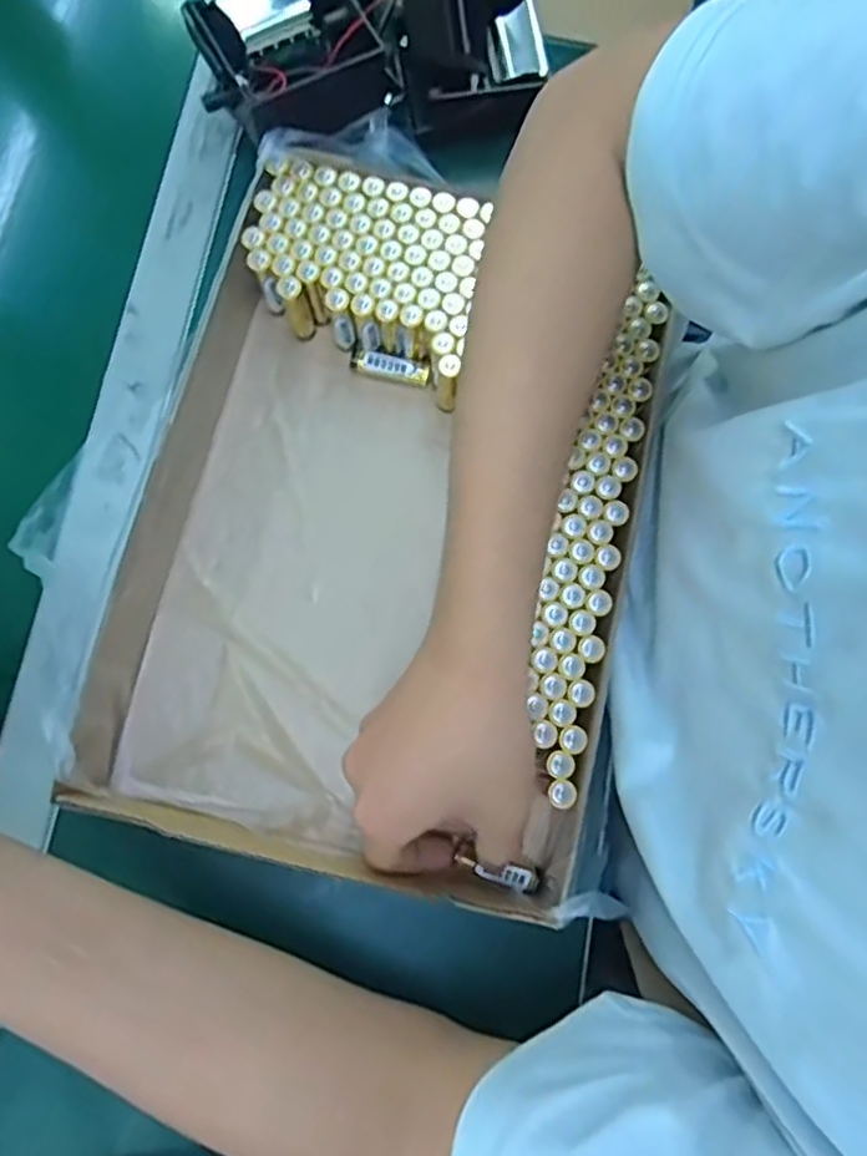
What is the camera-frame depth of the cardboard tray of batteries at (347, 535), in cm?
42.1
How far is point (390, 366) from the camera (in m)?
0.45
